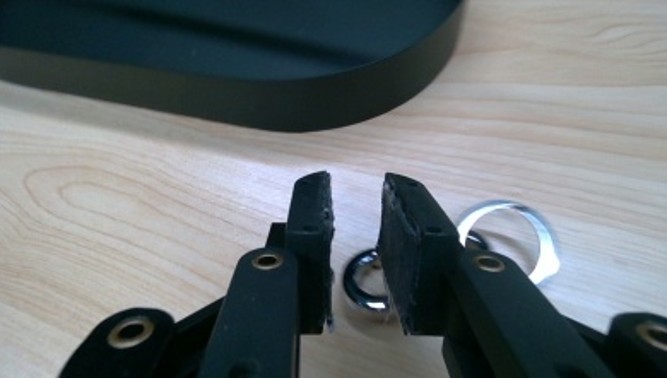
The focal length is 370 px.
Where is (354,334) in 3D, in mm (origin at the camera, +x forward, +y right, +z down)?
(115, 7, 45)

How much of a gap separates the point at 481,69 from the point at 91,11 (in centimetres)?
22.5

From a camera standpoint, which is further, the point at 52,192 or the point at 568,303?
the point at 52,192

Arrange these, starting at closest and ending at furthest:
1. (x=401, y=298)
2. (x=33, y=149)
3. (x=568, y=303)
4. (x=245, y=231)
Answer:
(x=401, y=298) → (x=568, y=303) → (x=245, y=231) → (x=33, y=149)

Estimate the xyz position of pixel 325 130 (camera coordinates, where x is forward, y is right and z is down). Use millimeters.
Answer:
(158, -3, -25)

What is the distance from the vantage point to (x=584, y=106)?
6.00 inches

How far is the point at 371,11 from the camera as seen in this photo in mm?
194

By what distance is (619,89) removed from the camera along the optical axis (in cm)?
15.5

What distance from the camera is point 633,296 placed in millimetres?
113

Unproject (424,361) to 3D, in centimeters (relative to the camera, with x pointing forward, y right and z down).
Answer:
(10.9, 2.7, 5.1)

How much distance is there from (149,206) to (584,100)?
0.596 ft

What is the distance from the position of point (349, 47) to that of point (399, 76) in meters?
0.05

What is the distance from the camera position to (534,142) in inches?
5.72

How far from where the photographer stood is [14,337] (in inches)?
4.86

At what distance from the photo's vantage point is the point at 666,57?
162 millimetres

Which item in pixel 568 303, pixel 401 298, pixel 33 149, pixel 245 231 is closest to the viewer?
pixel 401 298

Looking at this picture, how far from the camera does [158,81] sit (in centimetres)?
15.2

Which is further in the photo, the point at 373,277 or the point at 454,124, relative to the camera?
the point at 454,124

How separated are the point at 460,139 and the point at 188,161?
11.3 cm

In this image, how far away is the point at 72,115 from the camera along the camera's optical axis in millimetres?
178

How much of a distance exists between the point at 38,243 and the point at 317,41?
15.0 cm

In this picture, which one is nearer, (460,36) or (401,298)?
(401,298)

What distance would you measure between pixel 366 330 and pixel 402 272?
42 millimetres
